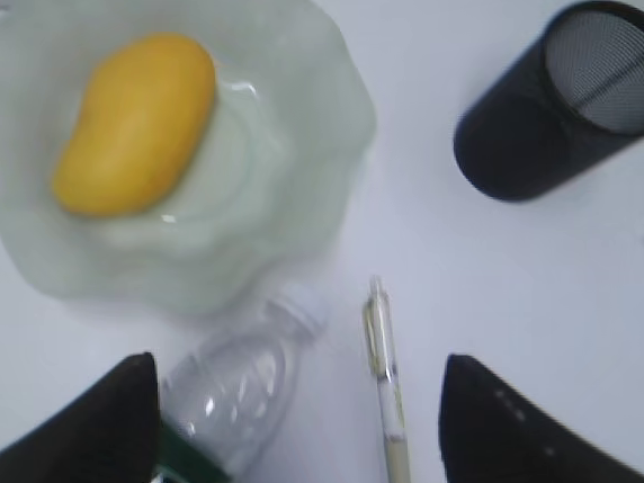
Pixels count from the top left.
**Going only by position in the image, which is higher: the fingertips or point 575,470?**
the fingertips

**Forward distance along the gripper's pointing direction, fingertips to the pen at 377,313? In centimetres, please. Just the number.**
18.6

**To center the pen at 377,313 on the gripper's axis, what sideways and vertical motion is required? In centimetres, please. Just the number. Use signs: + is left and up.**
[-4.9, -7.6]

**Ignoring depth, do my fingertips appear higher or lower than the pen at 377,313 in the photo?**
lower

